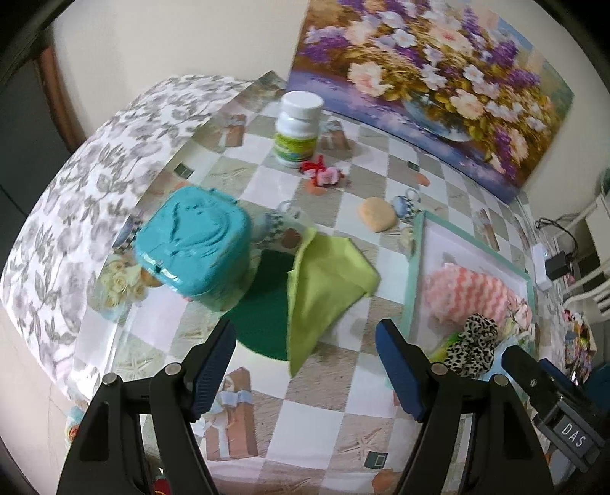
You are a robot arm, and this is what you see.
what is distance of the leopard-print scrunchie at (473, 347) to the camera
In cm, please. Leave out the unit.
19.5
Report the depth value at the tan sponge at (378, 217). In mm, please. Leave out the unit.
281
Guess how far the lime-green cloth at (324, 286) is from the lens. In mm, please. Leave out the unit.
214
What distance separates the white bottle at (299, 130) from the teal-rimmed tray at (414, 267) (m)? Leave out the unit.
0.214
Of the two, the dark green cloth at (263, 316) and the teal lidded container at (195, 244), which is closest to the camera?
teal lidded container
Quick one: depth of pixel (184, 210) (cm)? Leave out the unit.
15.9
